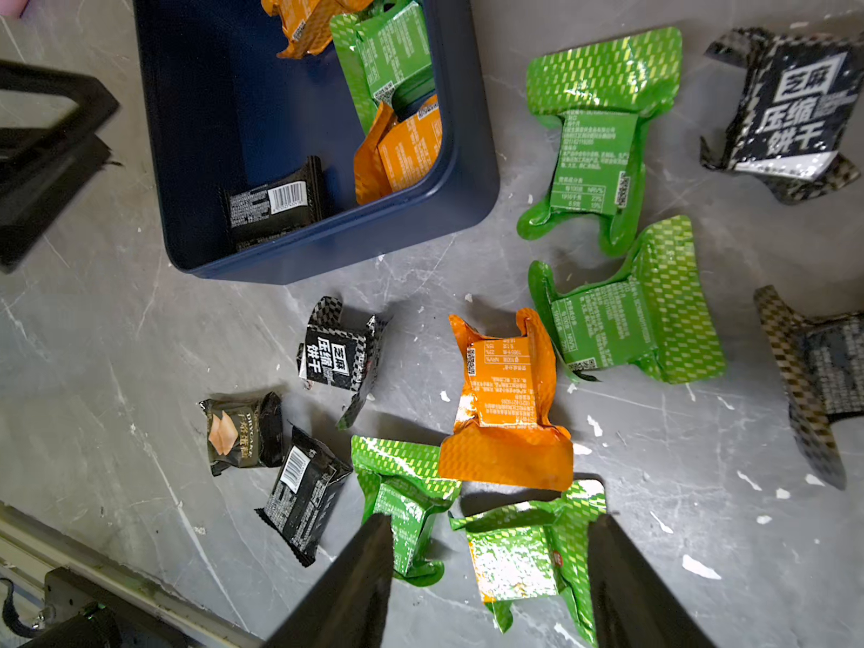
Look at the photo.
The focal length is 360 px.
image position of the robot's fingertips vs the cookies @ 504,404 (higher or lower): lower
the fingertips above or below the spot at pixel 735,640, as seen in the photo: above
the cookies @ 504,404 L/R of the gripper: right
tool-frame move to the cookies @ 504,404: right 1.1 cm / down 2.7 cm / forward 8.5 cm
